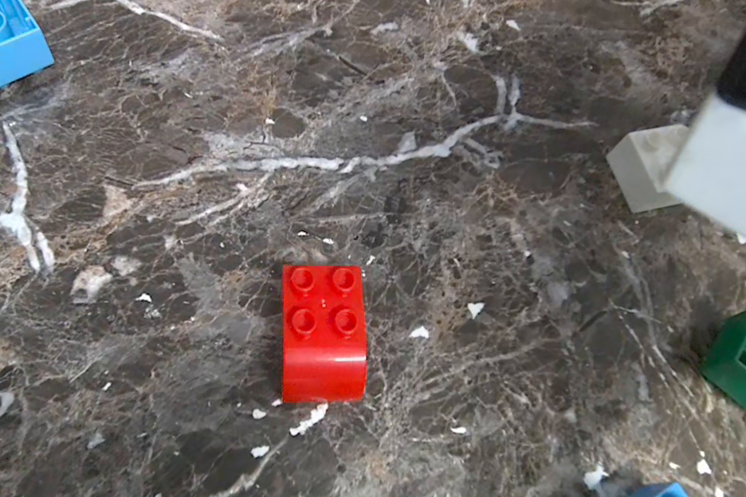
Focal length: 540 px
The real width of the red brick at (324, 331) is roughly 31 mm.
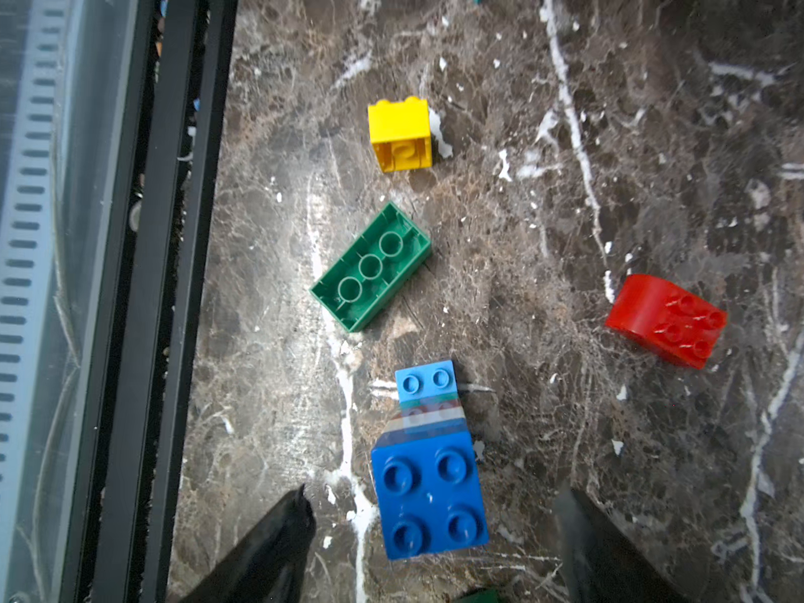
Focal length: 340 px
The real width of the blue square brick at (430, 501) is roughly 32 mm.
